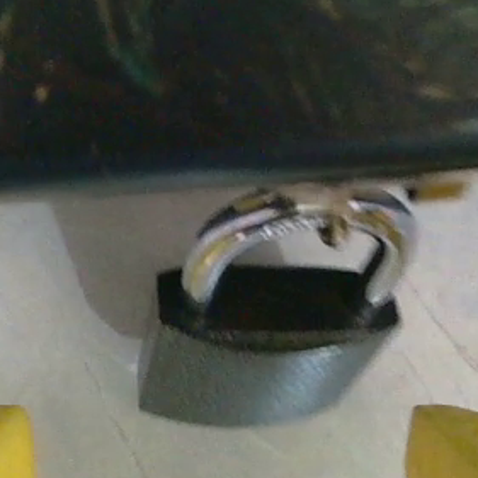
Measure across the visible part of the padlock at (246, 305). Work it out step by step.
Actual size ≈ 3.1 cm
Edge pixels: (159, 303), (397, 310)
Size in the image = √((397 − 159)² + (310 − 303)²) = 238 px
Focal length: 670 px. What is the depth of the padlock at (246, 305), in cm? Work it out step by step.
Depth = focal length × actual size ÷ size in the image = 670 × 3.1 ÷ 238 = 8.7 cm
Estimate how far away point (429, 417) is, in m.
0.09
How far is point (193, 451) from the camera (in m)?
0.11
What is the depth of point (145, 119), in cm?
3.4
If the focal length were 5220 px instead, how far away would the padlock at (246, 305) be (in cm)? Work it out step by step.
Depth = focal length × actual size ÷ size in the image = 5220 × 3.1 ÷ 238 = 68.0 cm
